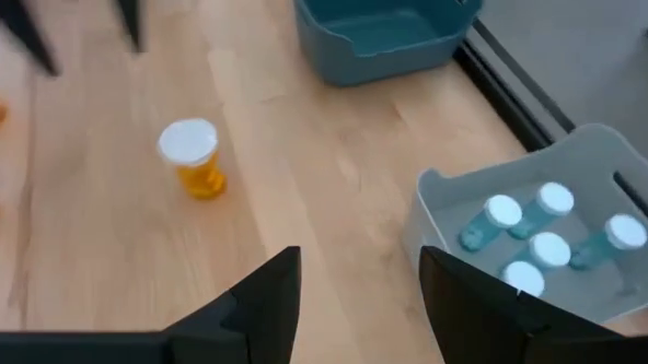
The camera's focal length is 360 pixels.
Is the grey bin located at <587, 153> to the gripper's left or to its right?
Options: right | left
right
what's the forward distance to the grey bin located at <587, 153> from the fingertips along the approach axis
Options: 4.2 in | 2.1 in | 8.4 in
8.4 in
